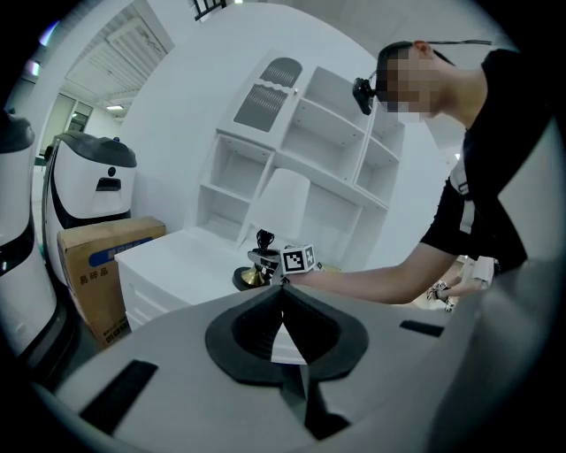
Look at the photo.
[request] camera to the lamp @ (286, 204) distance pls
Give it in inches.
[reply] 13.4 inches.
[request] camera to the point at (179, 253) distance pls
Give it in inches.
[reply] 15.9 inches.
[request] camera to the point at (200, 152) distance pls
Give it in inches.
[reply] 29.2 inches.
